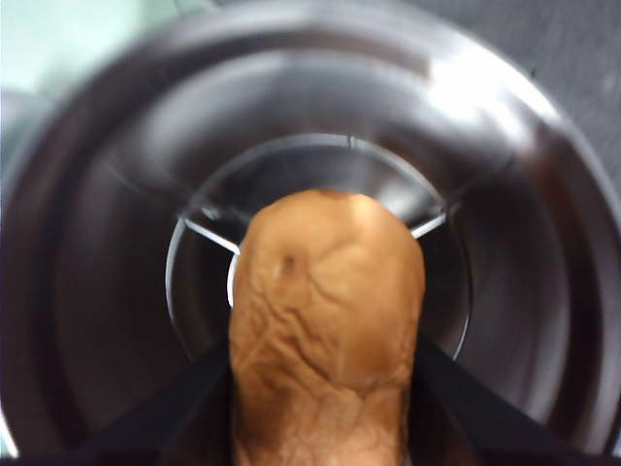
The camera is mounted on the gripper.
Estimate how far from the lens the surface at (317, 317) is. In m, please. 0.088 metres.
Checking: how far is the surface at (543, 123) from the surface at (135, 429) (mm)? 151 millimetres.
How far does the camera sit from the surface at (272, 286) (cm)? 9.1 centimetres.
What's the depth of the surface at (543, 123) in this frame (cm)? 15.2 centimetres.
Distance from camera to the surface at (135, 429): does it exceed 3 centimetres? Yep.
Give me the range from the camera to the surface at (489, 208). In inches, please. 6.5 inches.
